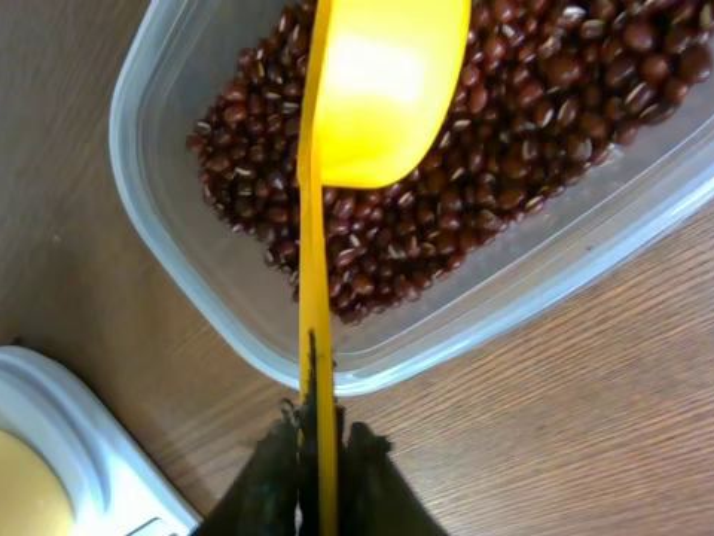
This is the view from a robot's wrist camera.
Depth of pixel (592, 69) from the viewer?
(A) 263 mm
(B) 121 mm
B
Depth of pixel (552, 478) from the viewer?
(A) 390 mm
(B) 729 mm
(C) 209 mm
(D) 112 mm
C
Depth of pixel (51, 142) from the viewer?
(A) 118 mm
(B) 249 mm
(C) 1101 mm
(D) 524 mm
B
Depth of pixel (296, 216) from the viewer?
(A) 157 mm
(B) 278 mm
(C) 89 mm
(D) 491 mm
A
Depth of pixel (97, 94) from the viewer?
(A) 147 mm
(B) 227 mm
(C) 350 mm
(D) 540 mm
B
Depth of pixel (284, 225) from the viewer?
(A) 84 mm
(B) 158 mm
B
